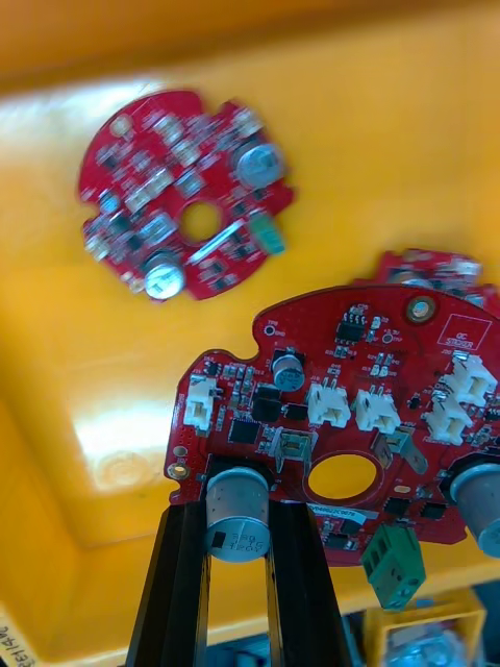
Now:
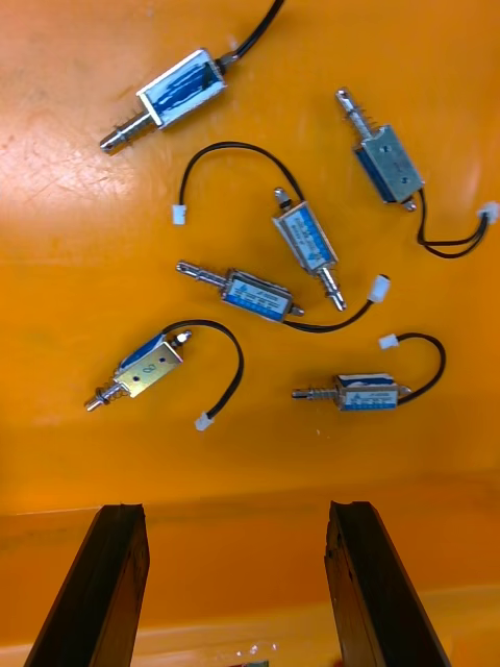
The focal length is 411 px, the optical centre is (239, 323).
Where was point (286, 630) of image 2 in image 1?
out of view
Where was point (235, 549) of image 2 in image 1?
out of view
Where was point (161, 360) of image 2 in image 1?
out of view
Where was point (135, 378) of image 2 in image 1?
out of view
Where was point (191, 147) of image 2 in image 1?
out of view
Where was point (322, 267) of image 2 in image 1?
out of view
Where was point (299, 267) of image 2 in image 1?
out of view
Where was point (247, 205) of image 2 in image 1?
out of view
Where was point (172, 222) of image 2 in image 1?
out of view
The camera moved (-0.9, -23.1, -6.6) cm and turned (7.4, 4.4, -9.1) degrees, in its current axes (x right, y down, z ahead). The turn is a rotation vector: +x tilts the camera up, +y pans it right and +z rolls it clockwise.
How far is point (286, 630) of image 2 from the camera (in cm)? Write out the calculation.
Match in image 1: out of view, so can't triangulate
Depth by eye ≈ 17.4 cm
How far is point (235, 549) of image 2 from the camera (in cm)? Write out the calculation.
Match in image 1: out of view, so can't triangulate
Depth by eye ≈ 19.9 cm
